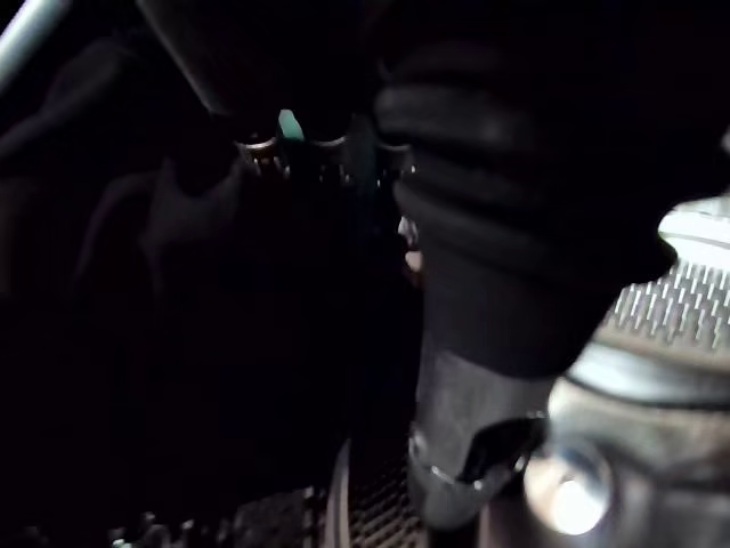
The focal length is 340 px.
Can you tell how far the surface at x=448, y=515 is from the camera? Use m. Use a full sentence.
The camera is separated from the surface at x=448, y=515 by 0.087 m.
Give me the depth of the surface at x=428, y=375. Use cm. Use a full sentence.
Measured from the camera, the surface at x=428, y=375 is 7.0 cm away.
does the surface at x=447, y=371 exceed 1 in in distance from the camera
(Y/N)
Y
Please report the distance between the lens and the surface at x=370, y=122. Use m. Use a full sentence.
Seen from the camera, the surface at x=370, y=122 lies at a depth of 0.081 m.
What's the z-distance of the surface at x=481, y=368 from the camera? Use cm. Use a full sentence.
The camera sees the surface at x=481, y=368 at a depth of 6.2 cm.
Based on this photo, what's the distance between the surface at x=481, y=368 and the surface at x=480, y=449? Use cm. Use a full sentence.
A straight line from the surface at x=481, y=368 to the surface at x=480, y=449 would be 2.3 cm long.
